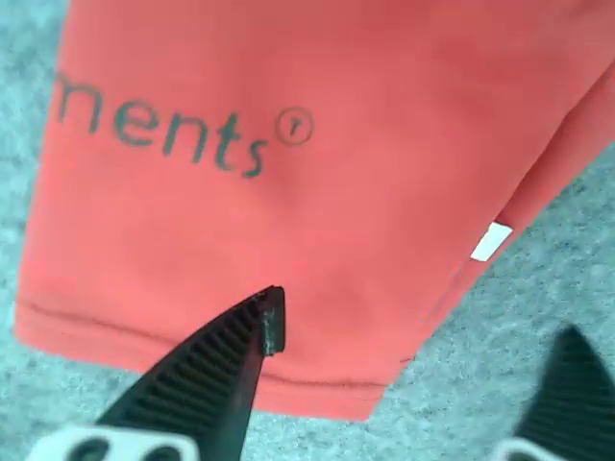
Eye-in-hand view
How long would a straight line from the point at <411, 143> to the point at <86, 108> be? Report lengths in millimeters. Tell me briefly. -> The 3D distance between the point at <411, 143> and the point at <86, 108> comes to 106 mm.
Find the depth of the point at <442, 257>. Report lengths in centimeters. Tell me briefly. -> The estimated depth of the point at <442, 257> from the camera is 16.5 cm.
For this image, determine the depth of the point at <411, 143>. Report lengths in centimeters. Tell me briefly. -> The range from the camera to the point at <411, 143> is 13.8 cm.
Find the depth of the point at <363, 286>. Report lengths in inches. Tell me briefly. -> The distance from the camera to the point at <363, 286> is 6.9 in.
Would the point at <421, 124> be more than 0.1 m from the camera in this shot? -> Yes
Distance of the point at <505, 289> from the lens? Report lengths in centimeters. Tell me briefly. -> Relative to the camera, the point at <505, 289> sits at a depth of 18.0 cm.
